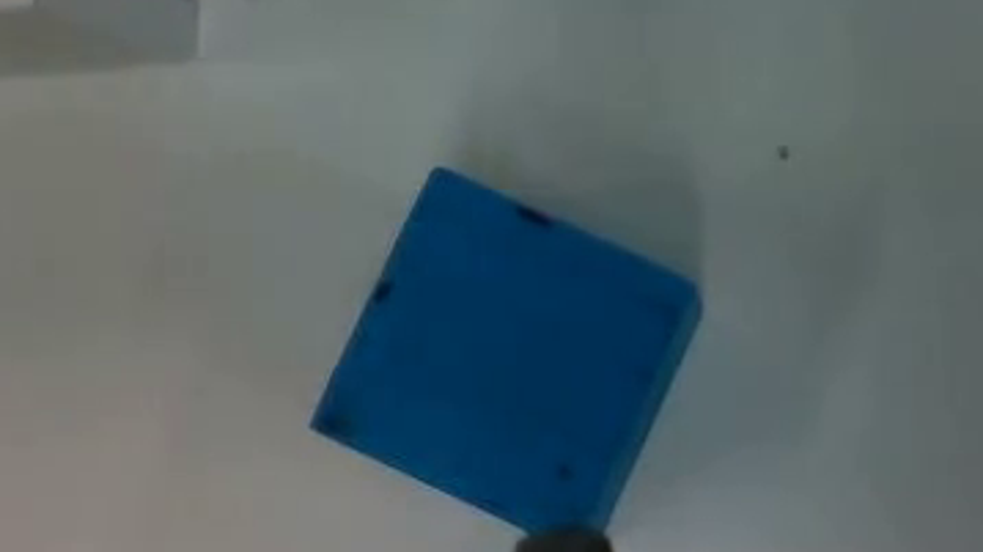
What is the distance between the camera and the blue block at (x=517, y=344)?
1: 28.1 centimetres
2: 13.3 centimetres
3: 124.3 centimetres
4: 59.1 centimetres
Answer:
1
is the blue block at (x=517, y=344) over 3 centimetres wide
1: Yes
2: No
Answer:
1
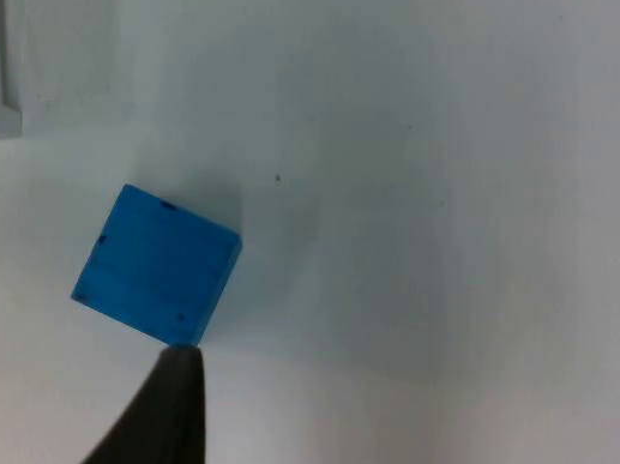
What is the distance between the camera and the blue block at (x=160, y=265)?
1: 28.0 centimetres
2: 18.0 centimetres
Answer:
1
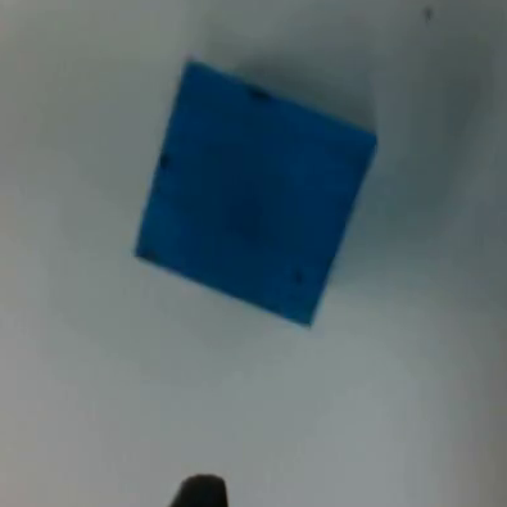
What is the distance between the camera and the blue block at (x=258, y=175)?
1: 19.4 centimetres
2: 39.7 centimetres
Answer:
1
